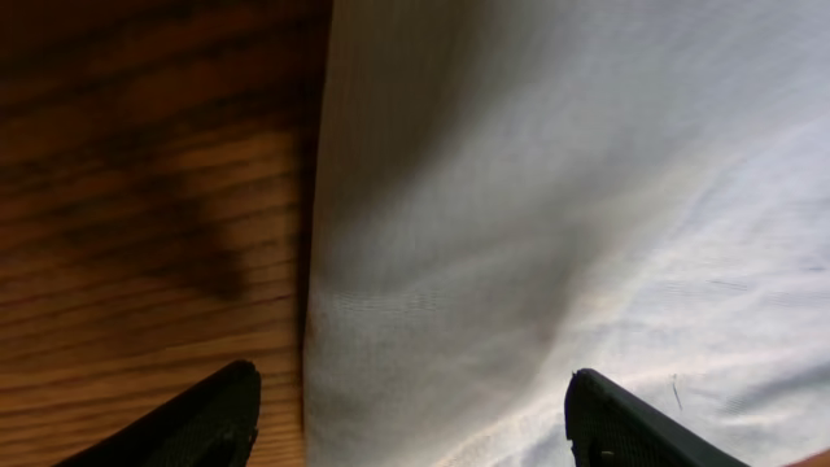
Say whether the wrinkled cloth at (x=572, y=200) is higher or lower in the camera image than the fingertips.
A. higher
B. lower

A

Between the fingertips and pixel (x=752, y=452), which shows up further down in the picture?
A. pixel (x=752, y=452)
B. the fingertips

A

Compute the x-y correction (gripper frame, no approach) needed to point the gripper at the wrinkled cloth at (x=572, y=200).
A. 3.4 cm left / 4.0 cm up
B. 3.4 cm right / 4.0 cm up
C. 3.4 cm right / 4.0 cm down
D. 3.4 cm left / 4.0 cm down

B

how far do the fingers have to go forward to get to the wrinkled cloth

1.2 cm

